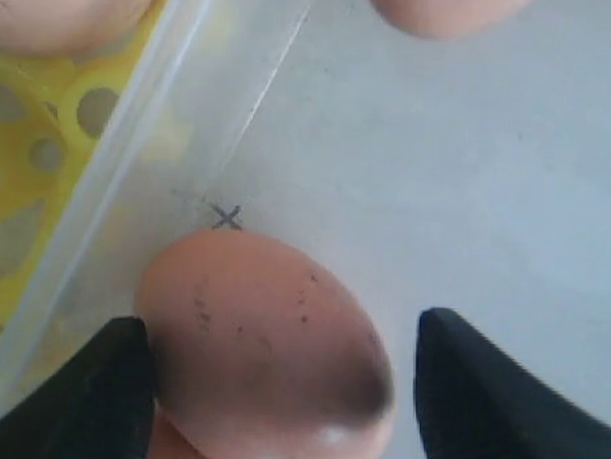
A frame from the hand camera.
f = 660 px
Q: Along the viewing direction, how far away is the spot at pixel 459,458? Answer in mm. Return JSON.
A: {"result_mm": 85}
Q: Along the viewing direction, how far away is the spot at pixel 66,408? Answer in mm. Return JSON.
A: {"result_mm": 85}
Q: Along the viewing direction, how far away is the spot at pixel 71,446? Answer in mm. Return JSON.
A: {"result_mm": 81}
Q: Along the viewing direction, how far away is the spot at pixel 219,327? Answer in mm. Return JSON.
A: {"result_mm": 115}
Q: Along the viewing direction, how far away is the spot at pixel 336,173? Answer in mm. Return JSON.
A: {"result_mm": 159}
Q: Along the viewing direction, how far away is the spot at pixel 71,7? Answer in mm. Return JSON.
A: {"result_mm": 107}
